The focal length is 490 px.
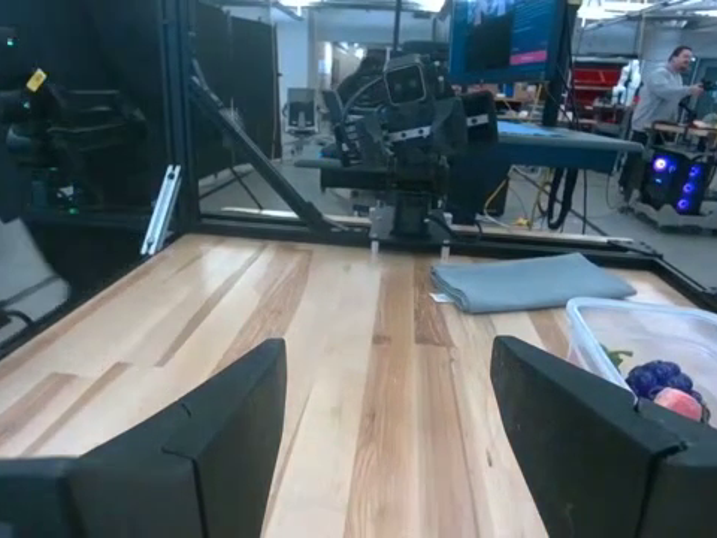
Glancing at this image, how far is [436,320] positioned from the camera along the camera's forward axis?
0.55 meters

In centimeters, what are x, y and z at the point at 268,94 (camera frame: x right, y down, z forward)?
(-92.3, -177.0, 492.7)

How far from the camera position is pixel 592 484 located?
7.1 centimetres

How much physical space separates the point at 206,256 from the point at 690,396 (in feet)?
1.90

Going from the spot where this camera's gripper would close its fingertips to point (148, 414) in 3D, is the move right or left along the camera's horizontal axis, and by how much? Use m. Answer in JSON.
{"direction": "left", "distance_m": 0.167}

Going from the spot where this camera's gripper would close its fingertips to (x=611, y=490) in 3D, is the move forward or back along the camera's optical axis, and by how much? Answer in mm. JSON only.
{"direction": "back", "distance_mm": 43}

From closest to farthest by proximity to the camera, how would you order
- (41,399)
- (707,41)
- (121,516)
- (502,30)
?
(121,516) → (41,399) → (502,30) → (707,41)

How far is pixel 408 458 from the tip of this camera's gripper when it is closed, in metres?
0.26

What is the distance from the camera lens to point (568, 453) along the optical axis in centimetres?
7.6

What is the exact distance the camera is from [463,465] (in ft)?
1.11

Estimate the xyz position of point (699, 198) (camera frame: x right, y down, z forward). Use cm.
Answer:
(284.6, -59.2, 411.5)

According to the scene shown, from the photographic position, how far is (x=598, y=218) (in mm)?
4321

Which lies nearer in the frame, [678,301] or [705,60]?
[678,301]

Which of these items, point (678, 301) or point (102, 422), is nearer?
point (102, 422)

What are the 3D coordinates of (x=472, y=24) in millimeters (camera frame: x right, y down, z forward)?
(287, -615, 1231)

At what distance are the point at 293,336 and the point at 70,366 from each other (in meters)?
0.20

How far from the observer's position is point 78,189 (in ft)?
2.61

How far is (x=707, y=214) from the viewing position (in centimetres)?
419.4

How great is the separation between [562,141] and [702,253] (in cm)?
321.2

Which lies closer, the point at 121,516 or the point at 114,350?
the point at 121,516

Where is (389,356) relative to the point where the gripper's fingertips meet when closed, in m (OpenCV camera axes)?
(0.022, 0.065, 0.358)

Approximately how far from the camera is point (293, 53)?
4680mm

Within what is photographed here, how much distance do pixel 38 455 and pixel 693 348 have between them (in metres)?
0.50

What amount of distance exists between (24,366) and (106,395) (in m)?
0.09

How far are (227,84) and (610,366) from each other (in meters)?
4.78

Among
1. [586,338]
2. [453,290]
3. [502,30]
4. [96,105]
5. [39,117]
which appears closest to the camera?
[586,338]

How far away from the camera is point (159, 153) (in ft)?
2.54
